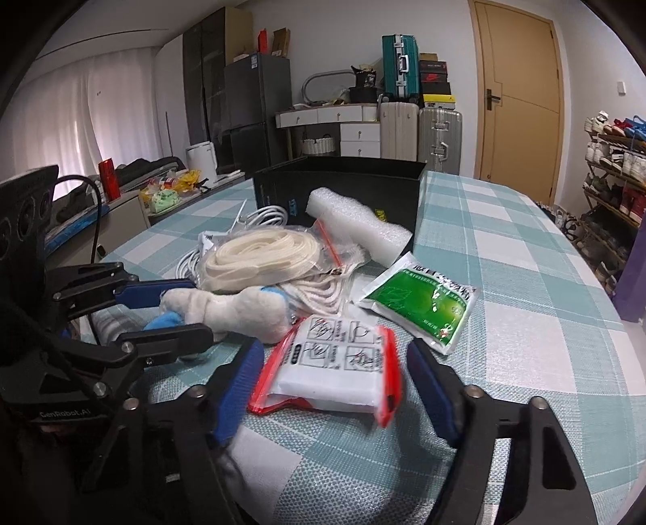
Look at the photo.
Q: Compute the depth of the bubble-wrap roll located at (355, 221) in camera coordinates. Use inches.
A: ~7.4 inches.
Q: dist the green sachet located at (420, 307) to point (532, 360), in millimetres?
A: ~90 millimetres.
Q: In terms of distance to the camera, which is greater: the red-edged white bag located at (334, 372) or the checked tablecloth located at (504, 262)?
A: The checked tablecloth.
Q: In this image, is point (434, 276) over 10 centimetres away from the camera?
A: Yes.
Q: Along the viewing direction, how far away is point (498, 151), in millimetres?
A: ~1709 millimetres.
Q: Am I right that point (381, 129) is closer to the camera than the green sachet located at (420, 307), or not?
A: No.
